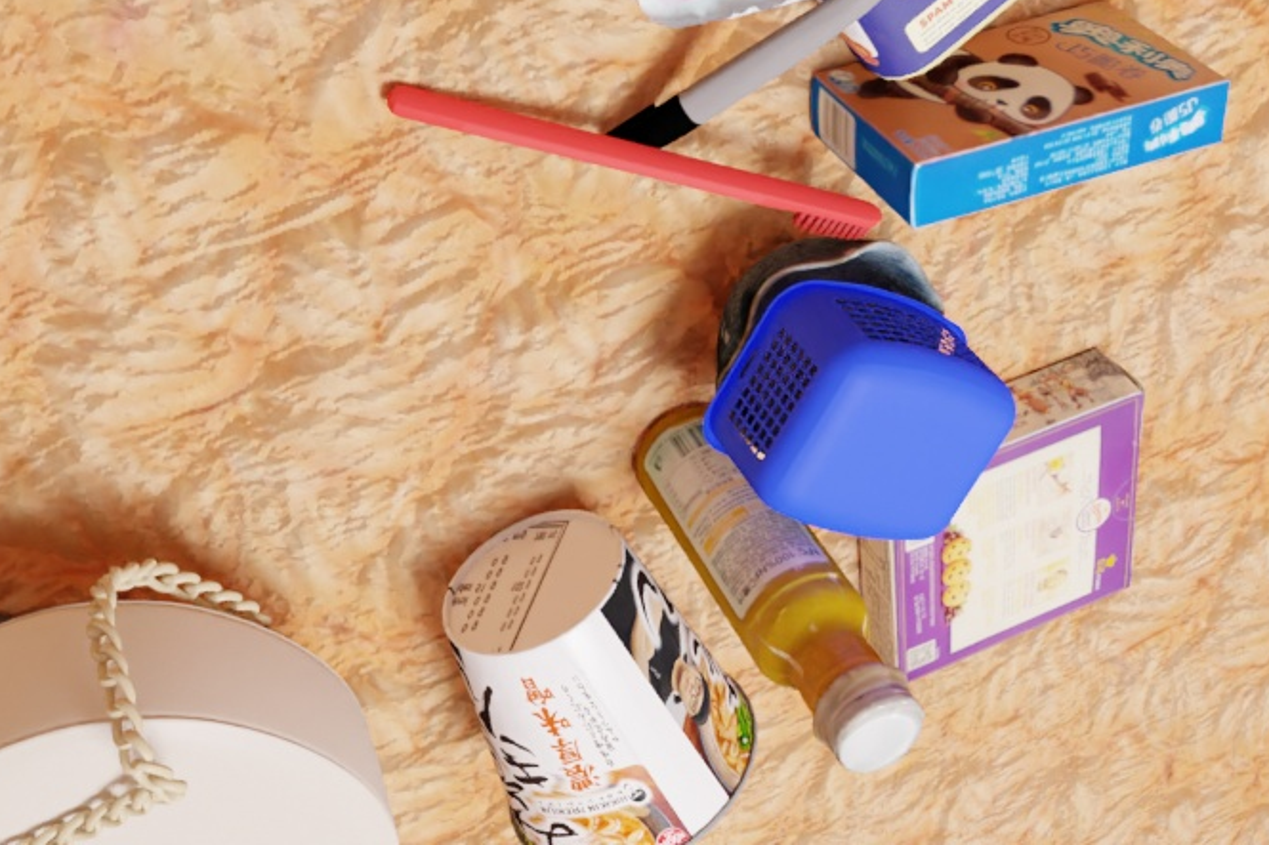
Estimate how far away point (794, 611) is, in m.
0.72
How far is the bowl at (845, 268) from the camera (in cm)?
77.3
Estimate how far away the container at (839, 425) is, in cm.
73.1
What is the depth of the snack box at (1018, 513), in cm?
90.2
